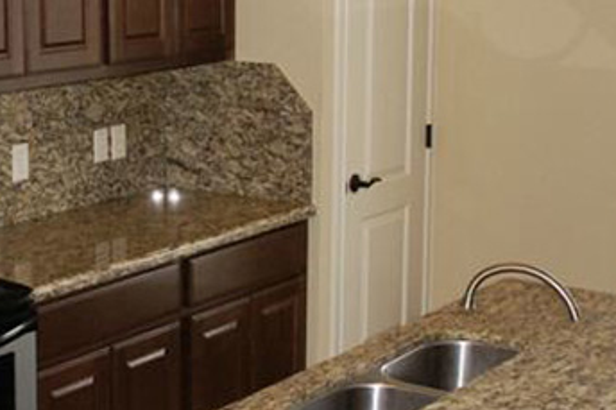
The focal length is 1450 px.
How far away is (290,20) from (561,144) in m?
1.13

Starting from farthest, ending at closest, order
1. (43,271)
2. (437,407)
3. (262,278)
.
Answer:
(262,278), (43,271), (437,407)

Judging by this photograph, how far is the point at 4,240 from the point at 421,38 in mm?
1848

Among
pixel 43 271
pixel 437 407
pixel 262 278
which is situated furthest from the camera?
pixel 262 278

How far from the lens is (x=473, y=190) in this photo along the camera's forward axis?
5524 mm

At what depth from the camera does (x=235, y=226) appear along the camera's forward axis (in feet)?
15.1

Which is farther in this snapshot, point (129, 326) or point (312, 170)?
point (312, 170)

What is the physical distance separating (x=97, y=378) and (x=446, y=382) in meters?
1.20

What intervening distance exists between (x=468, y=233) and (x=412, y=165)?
363 millimetres

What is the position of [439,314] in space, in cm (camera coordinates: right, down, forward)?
(31, 26, 349)

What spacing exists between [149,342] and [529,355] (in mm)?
2243

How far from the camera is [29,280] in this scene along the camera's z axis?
12.6ft

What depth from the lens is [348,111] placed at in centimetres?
496

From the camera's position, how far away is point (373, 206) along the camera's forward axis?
5200 millimetres

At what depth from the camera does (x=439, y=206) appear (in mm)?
5602

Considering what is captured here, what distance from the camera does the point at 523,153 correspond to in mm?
5397

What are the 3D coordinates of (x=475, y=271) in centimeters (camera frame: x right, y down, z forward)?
(63, 25, 556)

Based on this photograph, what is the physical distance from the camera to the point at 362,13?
4.98m

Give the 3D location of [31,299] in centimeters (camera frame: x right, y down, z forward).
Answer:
(-72, 25, 375)

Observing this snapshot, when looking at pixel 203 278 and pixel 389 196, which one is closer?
pixel 203 278

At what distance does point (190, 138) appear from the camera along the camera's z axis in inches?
203

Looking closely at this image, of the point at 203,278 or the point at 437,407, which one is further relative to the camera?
the point at 203,278

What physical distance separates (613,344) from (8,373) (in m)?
1.92
